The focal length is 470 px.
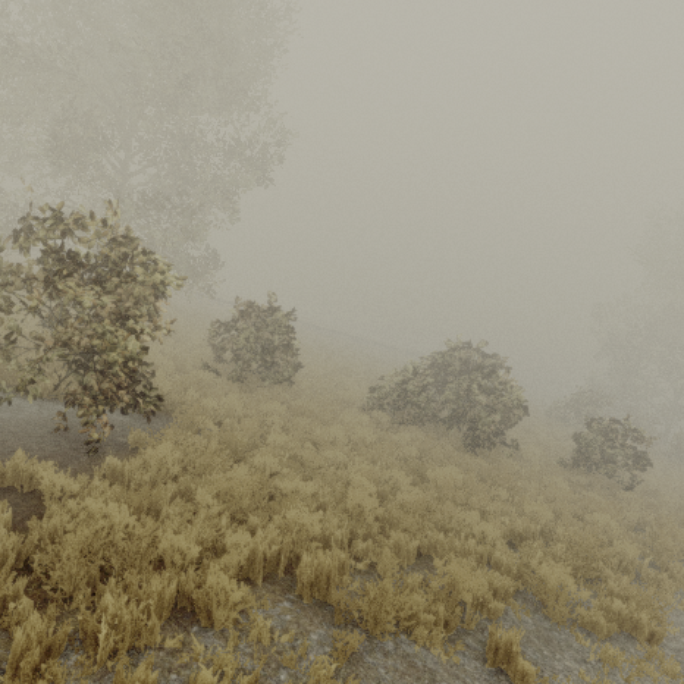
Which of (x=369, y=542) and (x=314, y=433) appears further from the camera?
(x=314, y=433)

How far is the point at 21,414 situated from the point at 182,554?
192 inches

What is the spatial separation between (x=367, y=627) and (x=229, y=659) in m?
1.67

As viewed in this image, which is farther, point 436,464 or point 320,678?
point 436,464

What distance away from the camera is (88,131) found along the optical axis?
18.2 metres

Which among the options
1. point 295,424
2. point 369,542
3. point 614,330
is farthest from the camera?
point 614,330

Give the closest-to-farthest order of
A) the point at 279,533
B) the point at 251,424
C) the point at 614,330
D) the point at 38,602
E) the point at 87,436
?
the point at 38,602, the point at 279,533, the point at 87,436, the point at 251,424, the point at 614,330

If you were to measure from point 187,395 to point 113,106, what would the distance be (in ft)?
61.3

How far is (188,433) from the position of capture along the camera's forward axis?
829 cm

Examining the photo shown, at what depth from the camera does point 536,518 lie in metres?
10.2

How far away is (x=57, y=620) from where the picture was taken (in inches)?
150

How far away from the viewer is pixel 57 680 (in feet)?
10.4

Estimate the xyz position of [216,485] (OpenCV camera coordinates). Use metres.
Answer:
(-1.71, 1.92, 6.18)

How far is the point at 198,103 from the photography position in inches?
771

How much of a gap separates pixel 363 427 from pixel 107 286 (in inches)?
299

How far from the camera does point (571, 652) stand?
19.7 feet

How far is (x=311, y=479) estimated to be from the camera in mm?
9155

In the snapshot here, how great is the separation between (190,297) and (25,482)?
2135 centimetres

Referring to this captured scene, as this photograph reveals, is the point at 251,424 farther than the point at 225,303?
No

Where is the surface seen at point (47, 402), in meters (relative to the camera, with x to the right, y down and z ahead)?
(-5.63, 1.17, 8.47)

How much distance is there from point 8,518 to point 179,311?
22.3 metres

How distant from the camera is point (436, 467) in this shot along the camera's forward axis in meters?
10.9

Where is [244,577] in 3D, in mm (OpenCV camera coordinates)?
(-1145, 2706, 5343)
